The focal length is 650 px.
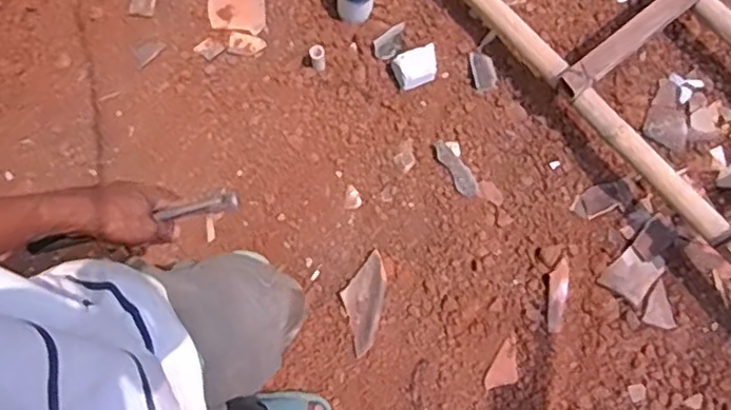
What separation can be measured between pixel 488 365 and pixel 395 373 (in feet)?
0.672

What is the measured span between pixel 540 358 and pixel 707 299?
40.0 centimetres

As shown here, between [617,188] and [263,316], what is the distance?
101.2 cm

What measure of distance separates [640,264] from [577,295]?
6.17 inches

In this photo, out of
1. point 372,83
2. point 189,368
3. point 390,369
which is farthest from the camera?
point 372,83

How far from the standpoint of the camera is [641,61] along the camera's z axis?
156.0 centimetres

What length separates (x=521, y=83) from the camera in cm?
155.5

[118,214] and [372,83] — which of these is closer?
[118,214]

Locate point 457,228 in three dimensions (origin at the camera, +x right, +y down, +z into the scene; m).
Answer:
(0.208, 0.053, 1.485)

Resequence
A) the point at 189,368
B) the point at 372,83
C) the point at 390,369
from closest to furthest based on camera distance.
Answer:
the point at 189,368 < the point at 390,369 < the point at 372,83

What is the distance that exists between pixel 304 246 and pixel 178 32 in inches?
24.57

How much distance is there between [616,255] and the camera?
1456mm

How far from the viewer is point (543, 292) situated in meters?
1.446

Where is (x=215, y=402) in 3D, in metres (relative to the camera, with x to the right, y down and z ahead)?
(-0.139, 0.183, 0.602)

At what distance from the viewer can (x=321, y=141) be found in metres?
1.533

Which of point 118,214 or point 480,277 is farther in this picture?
point 480,277

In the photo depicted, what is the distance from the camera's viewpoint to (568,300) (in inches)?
56.43

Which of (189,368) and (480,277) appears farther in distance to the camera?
(480,277)

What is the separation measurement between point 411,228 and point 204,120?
21.97 inches

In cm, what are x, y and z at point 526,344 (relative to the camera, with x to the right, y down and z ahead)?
(34.9, 30.2, 142.1)

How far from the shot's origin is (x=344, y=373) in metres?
1.412

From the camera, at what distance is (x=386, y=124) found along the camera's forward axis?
1545mm

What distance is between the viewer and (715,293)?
4.786 ft
